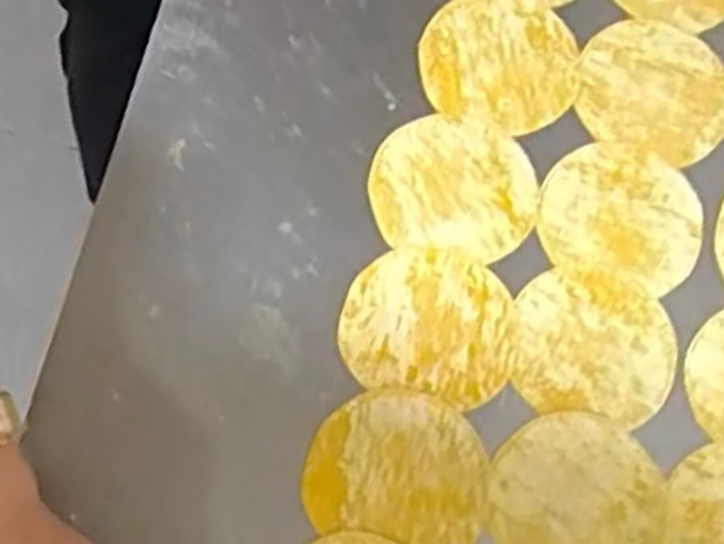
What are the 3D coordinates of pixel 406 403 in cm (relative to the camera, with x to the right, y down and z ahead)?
(2.1, 6.2, 47.9)

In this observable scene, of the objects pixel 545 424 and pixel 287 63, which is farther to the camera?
pixel 287 63

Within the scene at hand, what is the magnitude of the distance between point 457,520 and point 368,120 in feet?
0.67

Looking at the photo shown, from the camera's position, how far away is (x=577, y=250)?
0.52 metres

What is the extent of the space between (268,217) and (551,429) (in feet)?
0.56

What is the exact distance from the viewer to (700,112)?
1.816 feet

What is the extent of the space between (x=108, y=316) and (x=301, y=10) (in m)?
0.20

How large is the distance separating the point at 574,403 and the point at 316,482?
129 mm

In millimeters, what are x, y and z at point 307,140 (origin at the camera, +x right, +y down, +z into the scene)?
(-28, -67, 522)

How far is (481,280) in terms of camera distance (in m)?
0.51

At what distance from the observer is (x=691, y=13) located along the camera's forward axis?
22.44 inches

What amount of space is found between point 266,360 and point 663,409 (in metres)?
0.19

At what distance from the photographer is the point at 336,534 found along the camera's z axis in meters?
0.45

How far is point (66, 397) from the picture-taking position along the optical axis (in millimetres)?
466

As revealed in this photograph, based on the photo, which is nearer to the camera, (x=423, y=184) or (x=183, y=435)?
(x=183, y=435)

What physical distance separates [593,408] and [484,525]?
0.08m

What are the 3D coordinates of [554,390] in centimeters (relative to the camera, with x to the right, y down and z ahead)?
(9.1, 5.7, 49.1)

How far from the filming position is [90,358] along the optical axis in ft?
1.55

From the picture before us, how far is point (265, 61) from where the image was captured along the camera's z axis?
0.54 meters

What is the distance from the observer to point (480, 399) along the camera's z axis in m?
0.48

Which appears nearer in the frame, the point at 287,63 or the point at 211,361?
the point at 211,361
